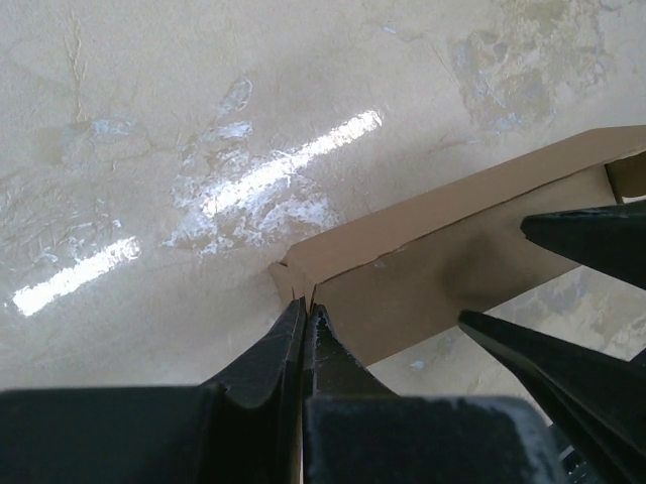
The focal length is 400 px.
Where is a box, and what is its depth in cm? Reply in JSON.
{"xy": [396, 272], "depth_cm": 17.1}
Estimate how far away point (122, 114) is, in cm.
23.3
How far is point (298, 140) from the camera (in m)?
0.258
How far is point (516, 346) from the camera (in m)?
0.129
